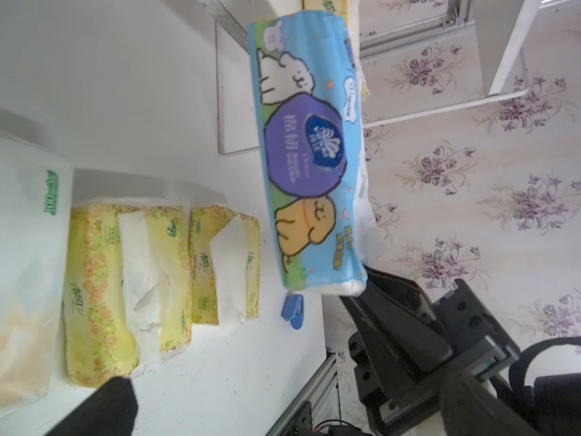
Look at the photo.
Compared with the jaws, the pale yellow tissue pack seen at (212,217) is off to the left.
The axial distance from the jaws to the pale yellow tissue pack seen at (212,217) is 25.7 cm.
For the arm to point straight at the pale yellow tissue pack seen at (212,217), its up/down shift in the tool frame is 8.6 cm down.
